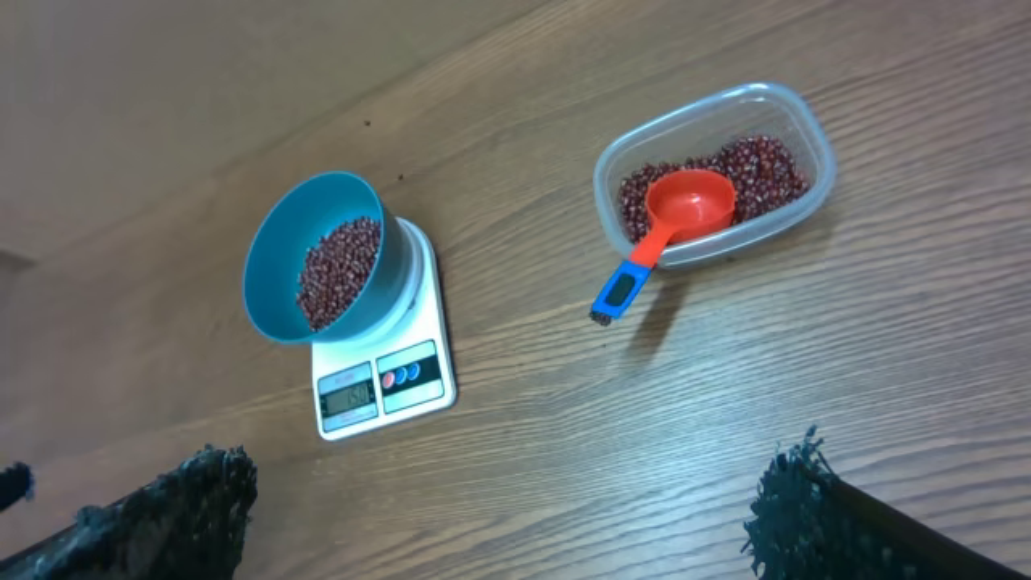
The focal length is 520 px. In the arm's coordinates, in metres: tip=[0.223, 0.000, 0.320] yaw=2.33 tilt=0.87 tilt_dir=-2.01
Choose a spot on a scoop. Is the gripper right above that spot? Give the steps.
Scoop: pixel (688, 200)
Going straight down, the gripper lands at: (690, 486)
Gap right in the image ≈ 0.024 m
Gap up in the image ≈ 0.210 m
Image right, in the arm's axes = (cos(yaw), sin(yaw)) = (cos(2.33), sin(2.33)) = (-0.688, 0.725)
Image up, in the arm's axes = (-sin(yaw), cos(yaw)) = (-0.725, -0.688)
Move = gap right × image right + gap up × image up = 0.024 × (-0.688, 0.725) + 0.210 × (-0.725, -0.688) = (-0.169, -0.127) m
Goal = tip + move = (0.223, 0.000) + (-0.169, -0.127) = (0.054, -0.127) m
Distance to move = √((-0.169)² + (-0.127)²) = 0.211 m
Lined up (within 0.02 m)? 0.211 ≥ 0.02, so no
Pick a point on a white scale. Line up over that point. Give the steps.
White scale: pixel (380, 371)
Going straight down, the gripper lands at: (690, 486)
Gap right in the image ≈ -0.273 m
Gap up in the image ≈ 0.102 m
Image right, in the arm's axes = (cos(yaw), sin(yaw)) = (cos(2.33), sin(2.33)) = (-0.688, 0.725)
Image up, in the arm's axes = (-sin(yaw), cos(yaw)) = (-0.725, -0.688)
Move = gap right × image right + gap up × image up = -0.273 × (-0.688, 0.725) + 0.102 × (-0.725, -0.688) = (0.114, -0.268) m
Goal = tip + move = (0.223, 0.000) + (0.114, -0.268) = (0.337, -0.268) m
Distance to move = √(0.114² + (-0.268)²) = 0.291 m
Already lined up (within 0.02 m)? 0.291 ≥ 0.02, so no
